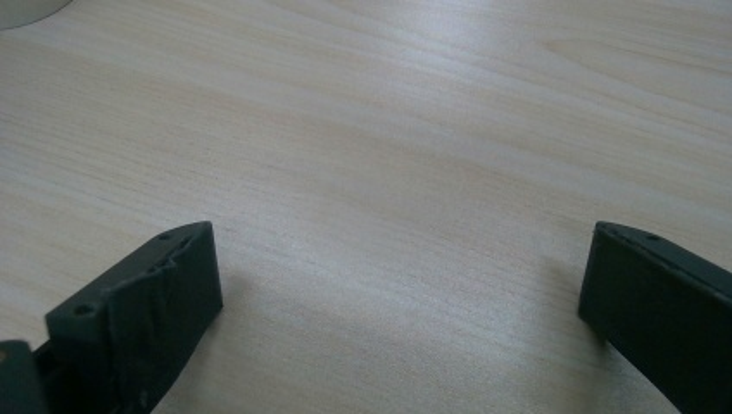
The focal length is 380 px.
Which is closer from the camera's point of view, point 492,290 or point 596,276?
point 596,276

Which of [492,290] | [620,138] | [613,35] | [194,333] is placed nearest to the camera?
[194,333]

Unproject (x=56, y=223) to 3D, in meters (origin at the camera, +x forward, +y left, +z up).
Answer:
(0.112, 0.093, -0.005)

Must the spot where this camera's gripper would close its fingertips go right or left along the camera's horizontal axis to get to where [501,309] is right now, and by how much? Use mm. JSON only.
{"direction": "right", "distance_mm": 29}

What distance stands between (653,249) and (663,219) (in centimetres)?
5.7

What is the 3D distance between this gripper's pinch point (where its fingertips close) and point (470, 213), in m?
0.024

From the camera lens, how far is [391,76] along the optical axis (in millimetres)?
139

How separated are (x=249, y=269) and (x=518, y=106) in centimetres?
10.6

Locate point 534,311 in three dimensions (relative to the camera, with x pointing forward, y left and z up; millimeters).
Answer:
(103, -47, -29)

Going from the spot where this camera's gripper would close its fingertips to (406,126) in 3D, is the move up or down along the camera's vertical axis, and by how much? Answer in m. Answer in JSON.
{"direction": "up", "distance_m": 0.034}

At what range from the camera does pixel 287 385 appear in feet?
0.311

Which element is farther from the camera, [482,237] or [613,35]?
[613,35]

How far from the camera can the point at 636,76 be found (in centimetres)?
13.8

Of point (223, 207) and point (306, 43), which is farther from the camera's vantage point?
point (306, 43)

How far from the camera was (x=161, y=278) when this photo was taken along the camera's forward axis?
6.1 cm

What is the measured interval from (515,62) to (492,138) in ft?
0.124

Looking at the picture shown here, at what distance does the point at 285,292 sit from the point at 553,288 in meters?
0.075

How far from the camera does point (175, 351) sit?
0.212 feet

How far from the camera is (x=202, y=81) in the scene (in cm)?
13.6

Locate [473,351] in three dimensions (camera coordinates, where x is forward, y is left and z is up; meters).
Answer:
(0.098, -0.028, -0.038)

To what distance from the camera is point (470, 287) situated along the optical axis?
0.105 meters

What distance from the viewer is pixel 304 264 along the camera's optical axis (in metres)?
0.108

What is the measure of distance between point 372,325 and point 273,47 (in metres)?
0.109

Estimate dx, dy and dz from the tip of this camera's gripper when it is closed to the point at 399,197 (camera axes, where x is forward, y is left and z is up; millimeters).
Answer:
(5, -2, 9)

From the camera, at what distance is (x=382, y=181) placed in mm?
119

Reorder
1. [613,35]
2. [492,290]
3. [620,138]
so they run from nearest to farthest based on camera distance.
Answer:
[492,290]
[620,138]
[613,35]

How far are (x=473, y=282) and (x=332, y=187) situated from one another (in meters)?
0.051
